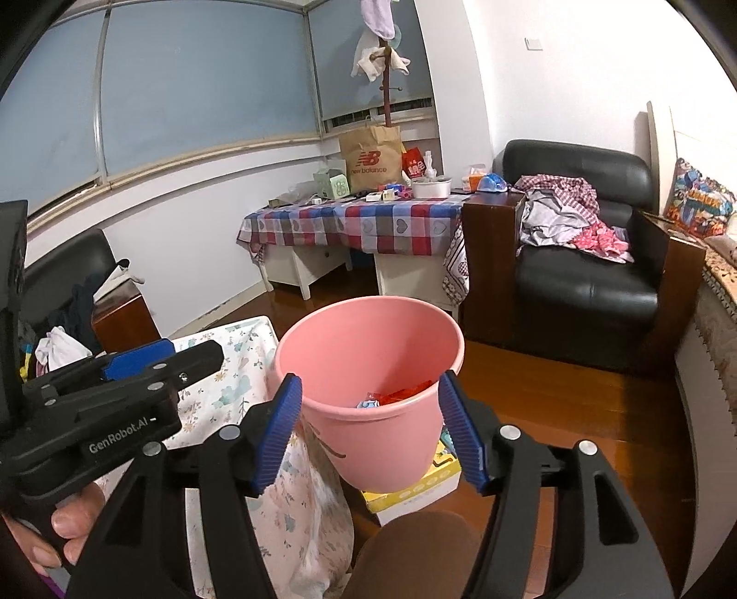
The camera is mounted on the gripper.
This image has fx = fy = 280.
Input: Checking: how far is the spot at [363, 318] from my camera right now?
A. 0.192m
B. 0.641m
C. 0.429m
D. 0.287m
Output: C. 0.429m
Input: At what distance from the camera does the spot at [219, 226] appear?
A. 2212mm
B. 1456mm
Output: B. 1456mm
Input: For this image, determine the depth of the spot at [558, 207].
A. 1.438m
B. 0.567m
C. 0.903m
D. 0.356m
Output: C. 0.903m
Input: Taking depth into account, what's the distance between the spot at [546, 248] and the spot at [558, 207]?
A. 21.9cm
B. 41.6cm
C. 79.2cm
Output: A. 21.9cm
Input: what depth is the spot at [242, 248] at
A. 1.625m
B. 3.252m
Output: A. 1.625m
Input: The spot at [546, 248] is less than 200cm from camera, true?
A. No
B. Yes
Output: B. Yes
